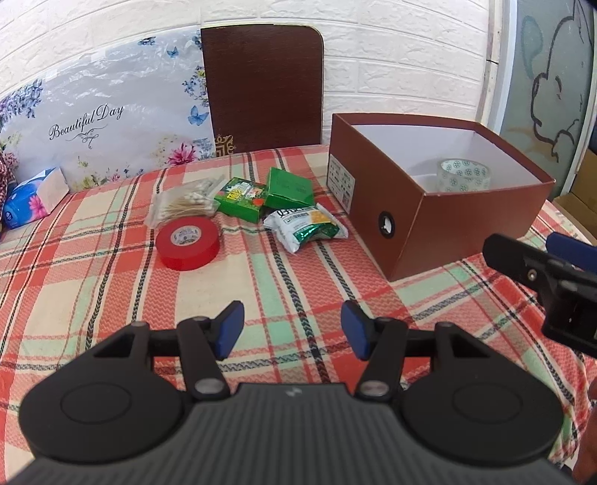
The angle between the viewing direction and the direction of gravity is 47°.
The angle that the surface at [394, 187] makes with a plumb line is 1°.
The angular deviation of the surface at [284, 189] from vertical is 70°.
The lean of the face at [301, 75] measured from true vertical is 5°.
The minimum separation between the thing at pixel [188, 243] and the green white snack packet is 5 centimeters.
